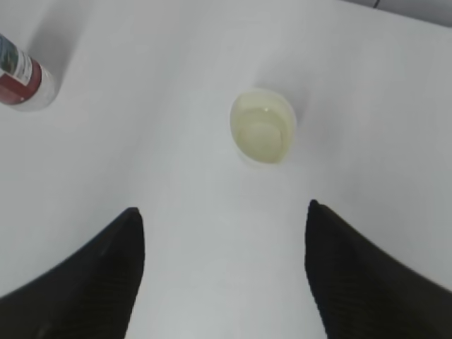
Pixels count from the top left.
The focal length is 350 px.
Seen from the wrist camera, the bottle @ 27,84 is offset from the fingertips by 21.9 centimeters left.
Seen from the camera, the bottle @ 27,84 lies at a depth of 39.8 centimeters.
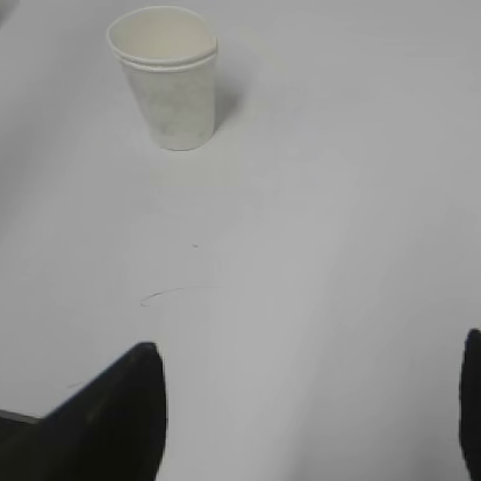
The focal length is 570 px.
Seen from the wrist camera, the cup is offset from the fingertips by 11.1 centimeters left.
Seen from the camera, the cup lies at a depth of 45.2 centimeters.
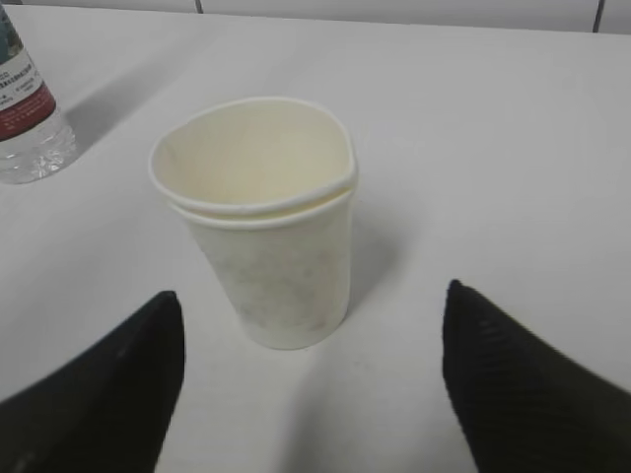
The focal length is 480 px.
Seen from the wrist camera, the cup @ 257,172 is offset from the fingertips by 2.3 centimeters left.
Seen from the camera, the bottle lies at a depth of 33.9 centimeters.
